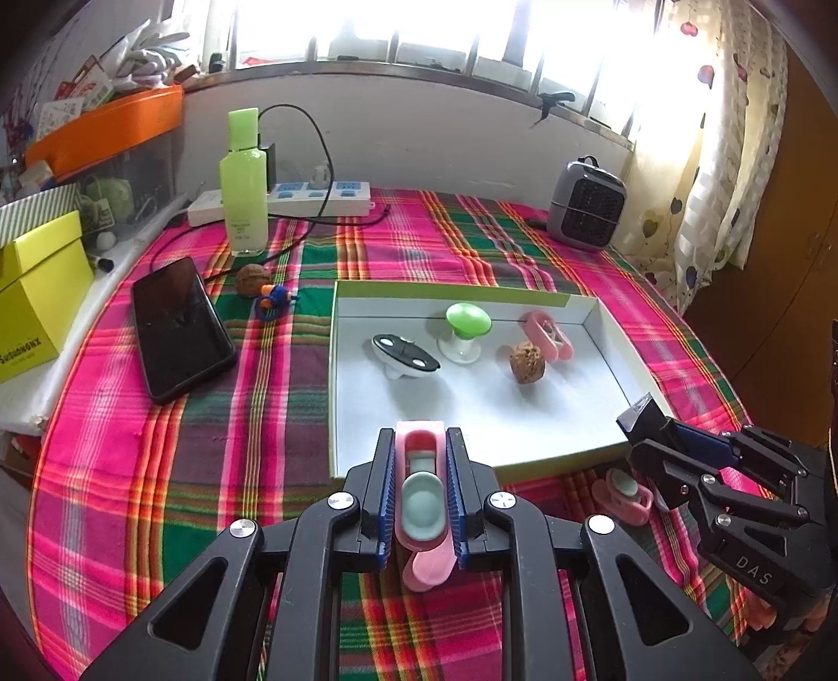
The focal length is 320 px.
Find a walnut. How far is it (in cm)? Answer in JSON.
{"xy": [525, 360], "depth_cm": 21.8}
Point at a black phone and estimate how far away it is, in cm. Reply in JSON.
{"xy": [184, 343], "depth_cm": 19.3}
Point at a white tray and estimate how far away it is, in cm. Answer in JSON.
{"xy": [557, 424], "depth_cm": 21.1}
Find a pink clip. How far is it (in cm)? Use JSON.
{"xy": [542, 332], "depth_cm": 24.9}
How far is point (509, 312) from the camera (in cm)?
27.0
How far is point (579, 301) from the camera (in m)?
0.273
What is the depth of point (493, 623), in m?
0.120
